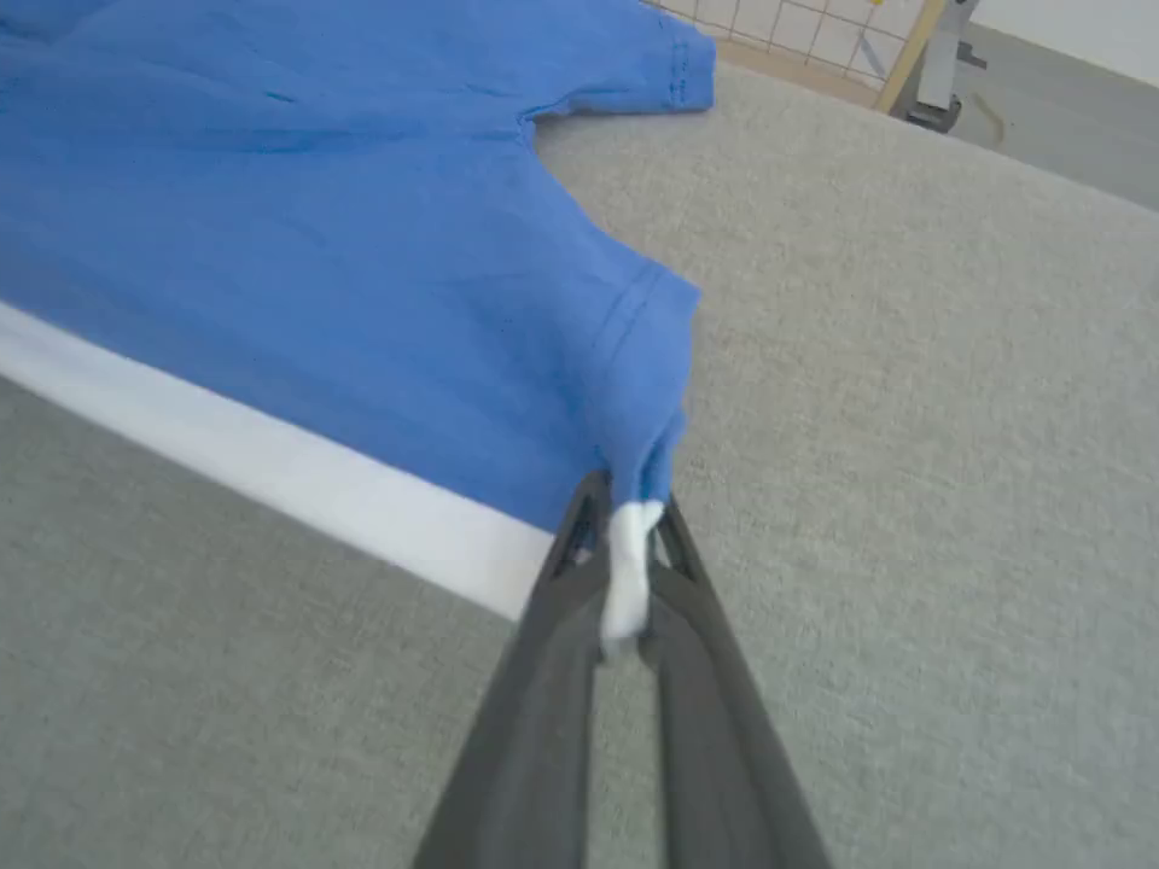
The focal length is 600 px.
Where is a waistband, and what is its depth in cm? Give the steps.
Location: (250, 452)
Edges: (158, 453), (189, 383)
Apparent size = √((189 − 158)² + (453 − 383)²) = 77 px
True size ≈ 2.4 cm
Depth = focal length × true size ÷ apparent size = 600 × 2.4 ÷ 77 = 18.7 cm
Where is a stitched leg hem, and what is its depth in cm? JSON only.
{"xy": [679, 73], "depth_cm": 26.0}
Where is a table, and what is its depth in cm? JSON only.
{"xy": [974, 483], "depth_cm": 19.7}
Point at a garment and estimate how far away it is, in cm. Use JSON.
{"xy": [310, 243], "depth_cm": 20.8}
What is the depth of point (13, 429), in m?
0.188
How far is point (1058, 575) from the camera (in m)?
0.186
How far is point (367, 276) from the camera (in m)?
0.203
